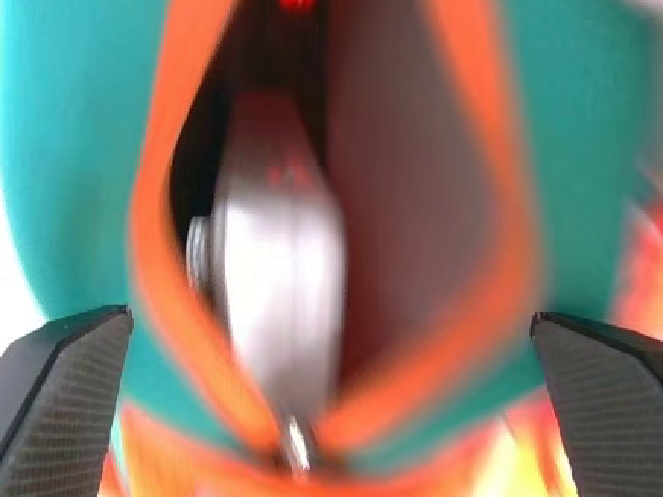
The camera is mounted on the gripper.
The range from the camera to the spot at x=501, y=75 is 0.083 meters.
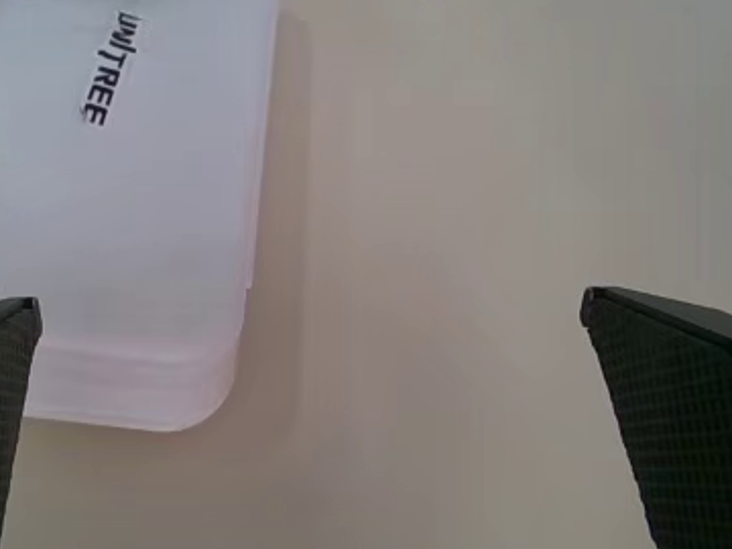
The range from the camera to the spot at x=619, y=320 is 0.100 meters.
